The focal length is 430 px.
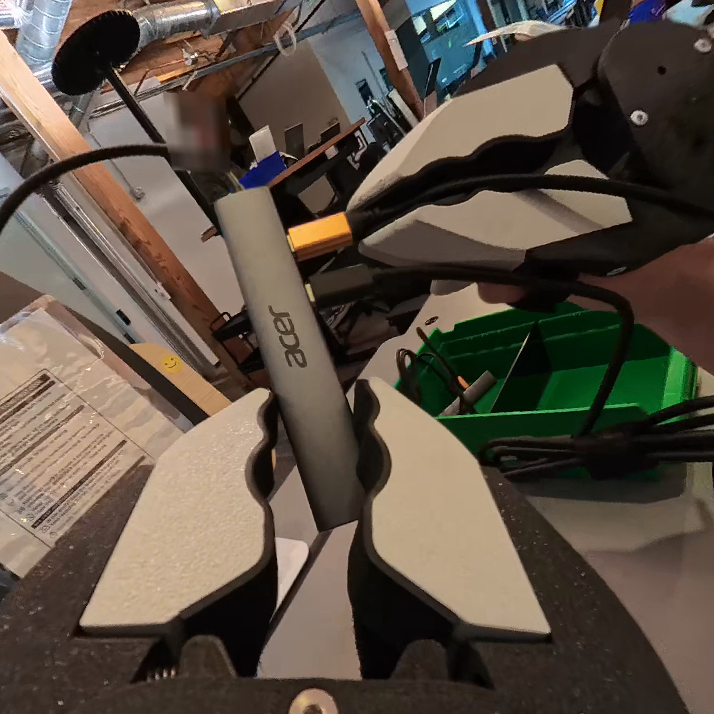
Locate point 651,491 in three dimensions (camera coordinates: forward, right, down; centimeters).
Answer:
(39.1, 25.9, 12.5)

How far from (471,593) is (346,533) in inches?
20.09

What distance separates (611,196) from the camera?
165mm

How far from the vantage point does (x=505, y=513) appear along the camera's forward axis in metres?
0.082

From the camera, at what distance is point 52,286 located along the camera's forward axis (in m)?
3.728

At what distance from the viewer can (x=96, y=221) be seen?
4.457 metres

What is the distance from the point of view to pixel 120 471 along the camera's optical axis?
1.379 feet

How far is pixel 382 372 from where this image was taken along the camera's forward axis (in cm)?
88.6

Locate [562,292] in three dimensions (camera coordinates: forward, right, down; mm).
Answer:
(184, 80, -23)

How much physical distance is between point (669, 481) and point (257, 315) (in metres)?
0.419

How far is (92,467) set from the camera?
16.05 inches

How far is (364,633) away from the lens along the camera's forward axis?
0.381m

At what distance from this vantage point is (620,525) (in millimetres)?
375

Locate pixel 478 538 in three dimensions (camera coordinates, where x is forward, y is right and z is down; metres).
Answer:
(0.075, 0.021, 0.033)

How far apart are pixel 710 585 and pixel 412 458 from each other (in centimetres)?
34.8
